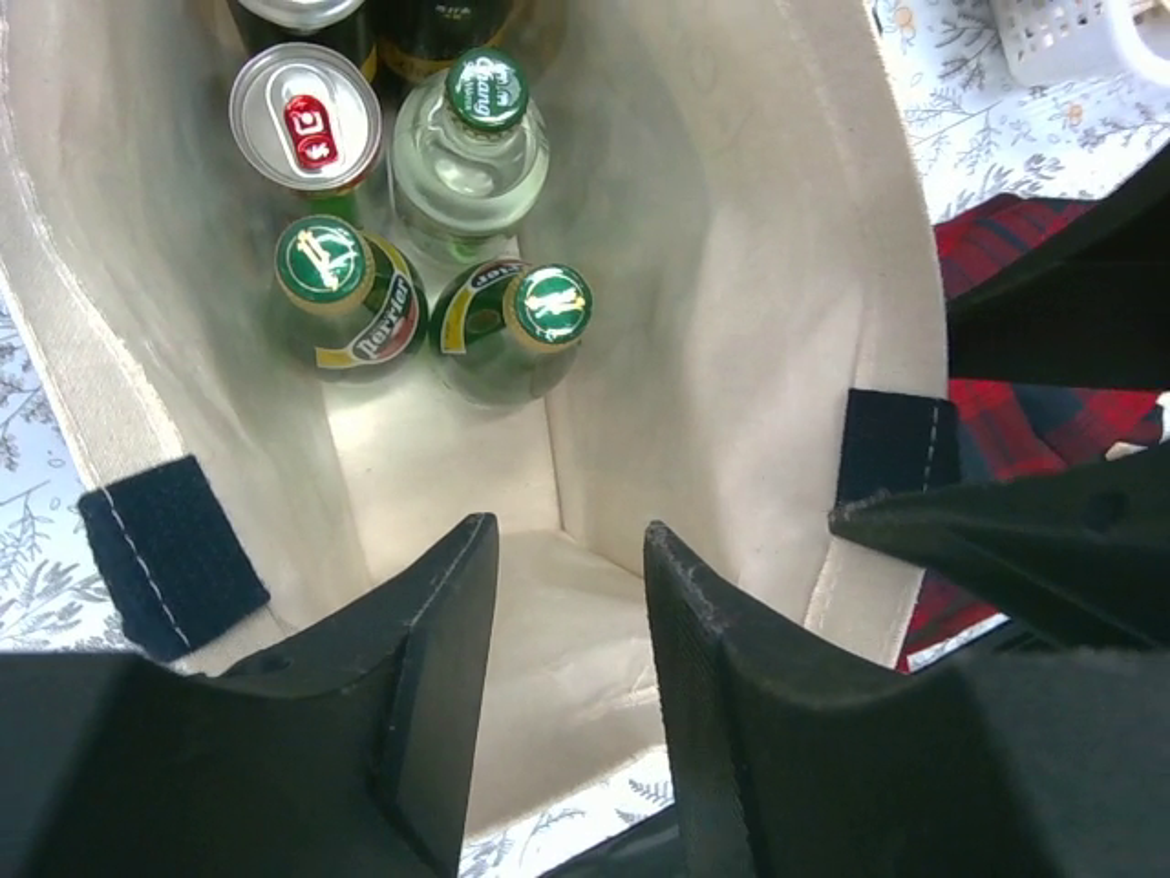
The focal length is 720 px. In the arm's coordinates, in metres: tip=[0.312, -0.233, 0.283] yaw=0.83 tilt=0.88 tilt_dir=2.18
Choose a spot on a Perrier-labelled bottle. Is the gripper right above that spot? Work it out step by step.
Perrier-labelled bottle: at (509, 321)
Going straight down, the gripper lands at: (451, 464)
Gap right in the picture ≈ 0.002 m
Gap up in the picture ≈ 0.055 m
Picture right, in the arm's axes = (cos(yaw), sin(yaw)) = (cos(0.83), sin(0.83)) = (0.675, 0.738)
Picture up, in the arm's axes = (-sin(yaw), cos(yaw)) = (-0.738, 0.675)
Move = gap right * picture right + gap up * picture up = 0.002 * (0.675, 0.738) + 0.055 * (-0.738, 0.675) = (-0.039, 0.039) m
Target = tip + move = (0.312, -0.233) + (-0.039, 0.039) = (0.273, -0.194) m
Distance to move = sqrt((-0.039)^2 + 0.039^2) = 0.055 m
Lined up (within 0.02 m)? 0.055 >= 0.02, so no
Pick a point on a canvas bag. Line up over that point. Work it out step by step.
Canvas bag: at (733, 200)
Going straight down, the gripper lands at: (451, 464)
Gap right in the picture ≈ 0.072 m
Gap up in the picture ≈ 0.094 m
Picture right, in the arm's axes = (cos(yaw), sin(yaw)) = (cos(0.83), sin(0.83)) = (0.675, 0.738)
Picture up, in the arm's axes = (-sin(yaw), cos(yaw)) = (-0.738, 0.675)
Move = gap right * picture right + gap up * picture up = 0.072 * (0.675, 0.738) + 0.094 * (-0.738, 0.675) = (-0.021, 0.117) m
Target = tip + move = (0.312, -0.233) + (-0.021, 0.117) = (0.291, -0.116) m
Distance to move = sqrt((-0.021)^2 + 0.117^2) = 0.119 m
Already lined up (within 0.02 m)? 0.119 >= 0.02, so no
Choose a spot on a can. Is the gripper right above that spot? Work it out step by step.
Can: at (302, 108)
Going straight down, the gripper lands at: (451, 464)
Gap right in the picture ≈ -0.064 m
Gap up in the picture ≈ 0.134 m
Picture right, in the arm's axes = (cos(yaw), sin(yaw)) = (cos(0.83), sin(0.83)) = (0.675, 0.738)
Picture up, in the arm's axes = (-sin(yaw), cos(yaw)) = (-0.738, 0.675)
Move = gap right * picture right + gap up * picture up = -0.064 * (0.675, 0.738) + 0.134 * (-0.738, 0.675) = (-0.142, 0.043) m
Target = tip + move = (0.312, -0.233) + (-0.142, 0.043) = (0.170, -0.190) m
Distance to move = sqrt((-0.142)^2 + 0.043^2) = 0.148 m
Lined up (within 0.02 m)? 0.148 >= 0.02, so no
